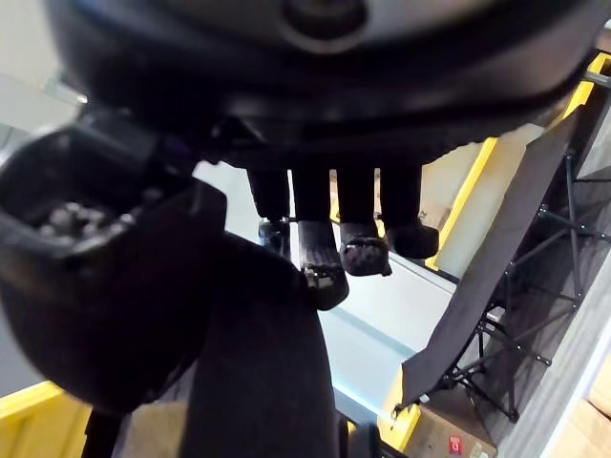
<question>depth check: pixel x=139, y=441 vs pixel x=524, y=418, which is farther
[A] pixel x=139, y=441 [B] pixel x=524, y=418</question>
<answer>B</answer>
<question>From the camera, how far is the housing at x=258, y=362?
[A] 0.071 metres [B] 0.033 metres [C] 0.015 metres [D] 0.152 metres</question>
<answer>A</answer>
<question>Find the depth of pixel x=291, y=428.
[A] 0.071 metres [B] 0.255 metres [C] 0.038 metres [D] 0.135 metres</question>
<answer>A</answer>
<question>Let me know the depth of pixel x=237, y=432.
[A] 0.105 metres [B] 0.065 metres</question>
<answer>B</answer>
<question>Next, the distance between the housing at x=258, y=362 and pixel x=291, y=428. In m, please.</question>
<answer>0.018 metres</answer>
<question>is the camera less than 0.1 metres away from pixel x=198, y=409
[A] No [B] Yes</question>
<answer>B</answer>
<question>Tell me if pixel x=215, y=384 is beyond 0.039 metres from the camera.
[A] No [B] Yes</question>
<answer>B</answer>
